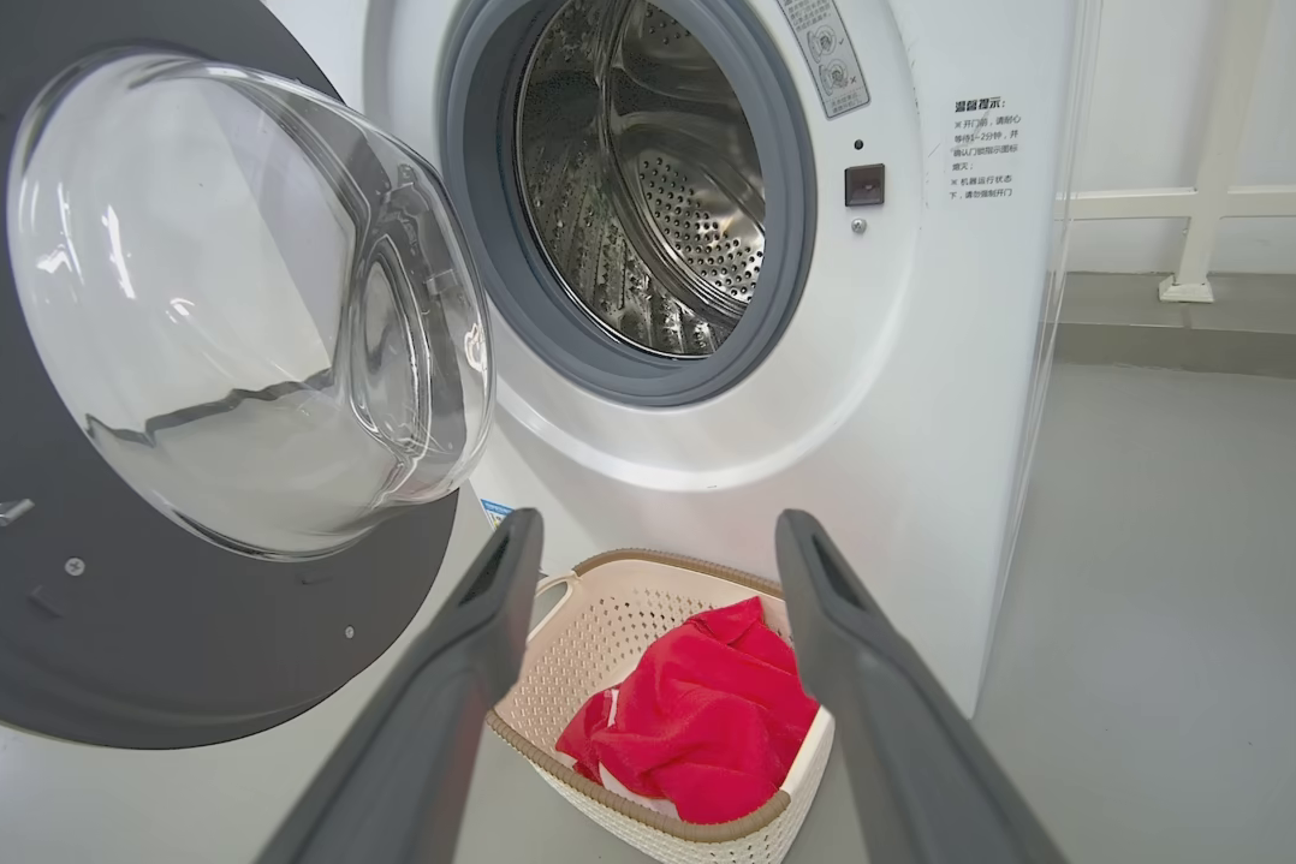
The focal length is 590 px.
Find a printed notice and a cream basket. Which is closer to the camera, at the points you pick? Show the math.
Printed notice: at (985, 123), depth ≈ 28.0 cm
Cream basket: at (637, 591), depth ≈ 64.3 cm
Comparison: 28.0 < 64.3
Answer: printed notice
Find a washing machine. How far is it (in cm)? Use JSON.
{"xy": [338, 355], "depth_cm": 31.9}
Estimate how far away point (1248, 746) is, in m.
0.471
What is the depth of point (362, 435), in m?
0.326
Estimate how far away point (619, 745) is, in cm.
45.5
